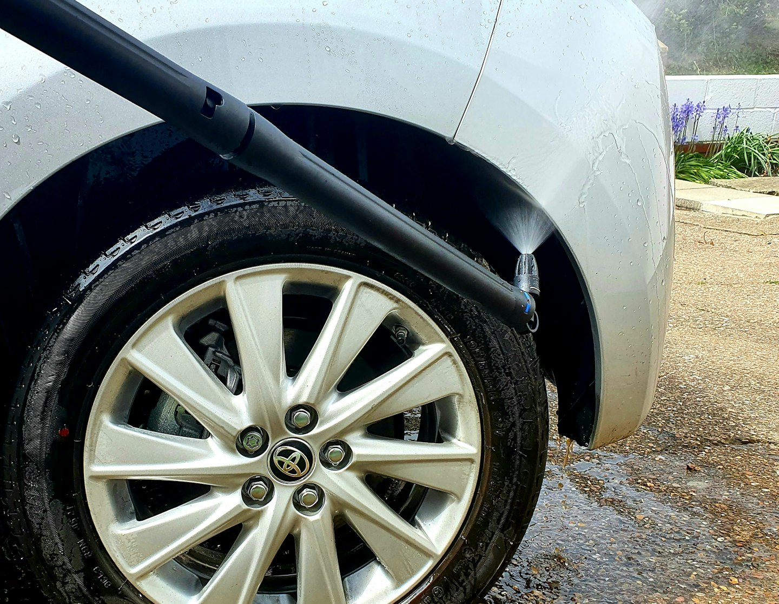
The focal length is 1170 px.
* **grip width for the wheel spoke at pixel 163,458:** 0.05 m
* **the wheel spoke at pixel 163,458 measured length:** 0.18 m
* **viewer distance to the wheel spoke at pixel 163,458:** 1.36 m
